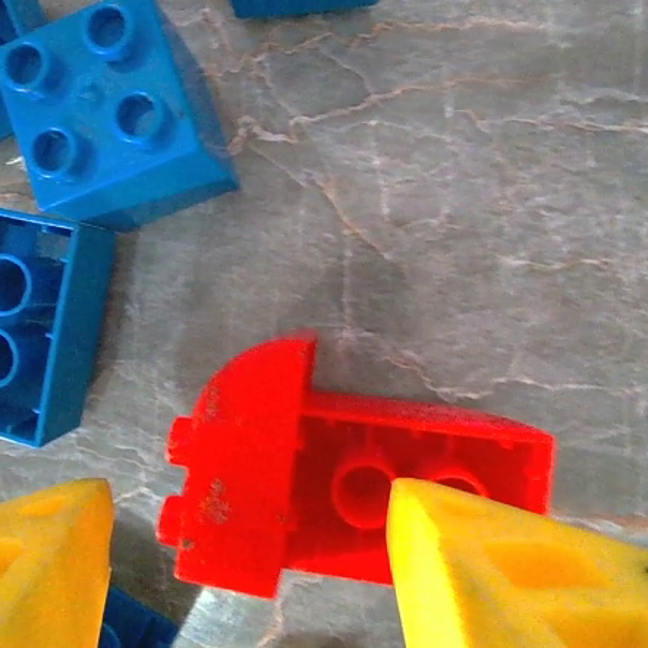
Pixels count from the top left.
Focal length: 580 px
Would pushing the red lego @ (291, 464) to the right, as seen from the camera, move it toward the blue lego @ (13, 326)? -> No.
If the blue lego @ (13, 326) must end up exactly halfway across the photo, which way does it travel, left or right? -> Right.
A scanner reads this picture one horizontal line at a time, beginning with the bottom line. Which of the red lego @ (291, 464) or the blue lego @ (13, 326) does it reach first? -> The red lego.
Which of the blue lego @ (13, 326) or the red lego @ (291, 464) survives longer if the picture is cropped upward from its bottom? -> The blue lego.
